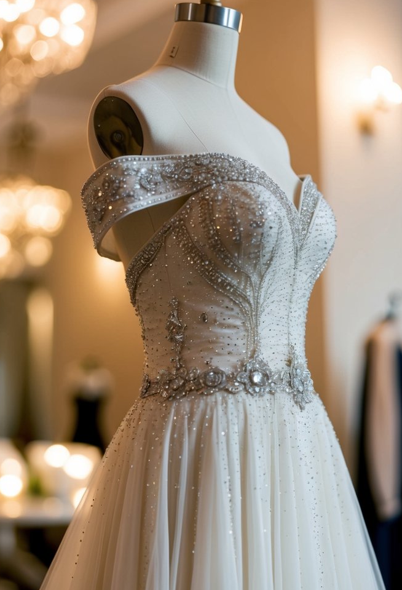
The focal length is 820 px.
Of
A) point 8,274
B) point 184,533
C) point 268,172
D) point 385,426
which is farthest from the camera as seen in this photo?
point 8,274

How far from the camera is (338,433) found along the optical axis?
380 centimetres

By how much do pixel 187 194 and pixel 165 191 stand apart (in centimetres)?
4

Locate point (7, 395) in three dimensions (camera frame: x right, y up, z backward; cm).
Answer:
(-215, -112, -908)

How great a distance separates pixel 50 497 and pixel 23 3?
8.46ft

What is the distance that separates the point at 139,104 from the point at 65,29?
222 cm

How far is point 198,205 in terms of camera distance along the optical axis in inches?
57.4

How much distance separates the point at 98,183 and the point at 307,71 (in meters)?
2.61

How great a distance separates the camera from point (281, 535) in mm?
1402

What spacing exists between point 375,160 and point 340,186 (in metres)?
0.31

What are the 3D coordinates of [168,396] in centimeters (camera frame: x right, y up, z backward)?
(-6, -18, -146)

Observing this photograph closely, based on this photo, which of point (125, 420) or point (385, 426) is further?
point (385, 426)

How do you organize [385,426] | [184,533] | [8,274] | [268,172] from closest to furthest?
1. [184,533]
2. [268,172]
3. [385,426]
4. [8,274]

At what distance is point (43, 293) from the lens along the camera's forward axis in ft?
29.3

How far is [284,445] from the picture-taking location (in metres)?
1.45

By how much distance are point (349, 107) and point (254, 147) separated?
7.98ft

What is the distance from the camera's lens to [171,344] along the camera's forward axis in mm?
1489

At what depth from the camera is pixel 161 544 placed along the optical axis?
1.34 meters

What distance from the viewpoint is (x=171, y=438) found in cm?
141

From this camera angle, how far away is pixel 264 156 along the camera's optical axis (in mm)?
1645

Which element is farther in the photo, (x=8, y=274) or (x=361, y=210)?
(x=8, y=274)

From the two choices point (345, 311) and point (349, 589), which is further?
point (345, 311)

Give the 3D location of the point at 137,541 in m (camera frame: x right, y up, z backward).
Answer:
(-0.11, -0.41, -1.37)
